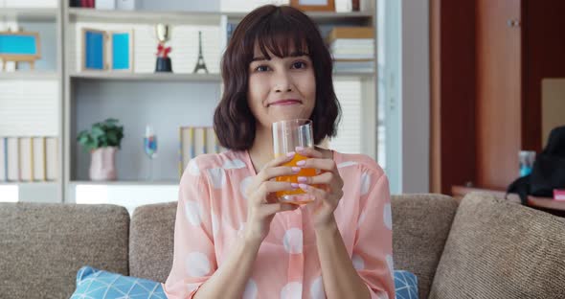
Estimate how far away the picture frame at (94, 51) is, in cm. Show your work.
Edges: (95, 29), (94, 70)
True span: about 23.7 cm
Apparent span = sqrt((95 - 94)^2 + (70 - 29)^2) = 41 px
Focal length: about 640 px
Distance = focal length * true span / apparent span = 640 * 23.7 / 41 = 370.0 cm
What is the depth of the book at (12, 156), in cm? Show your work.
Edges: (13, 137), (12, 181)
True span: about 25.1 cm
Apparent span = sqrt((13 - 12)^2 + (181 - 137)^2) = 44 px
Distance = focal length * true span / apparent span = 640 * 25.1 / 44 = 365.1 cm
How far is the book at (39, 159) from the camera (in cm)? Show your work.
Edges: (40, 137), (40, 180)
True span: about 24.8 cm
Apparent span = 180 - 137 = 43 px
Distance = focal length * true span / apparent span = 640 * 24.8 / 43 = 369.1 cm
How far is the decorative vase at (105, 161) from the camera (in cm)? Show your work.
Edges: (104, 147), (104, 181)
True span: about 19.6 cm
Apparent span = 181 - 147 = 34 px
Distance = focal length * true span / apparent span = 640 * 19.6 / 34 = 368.9 cm
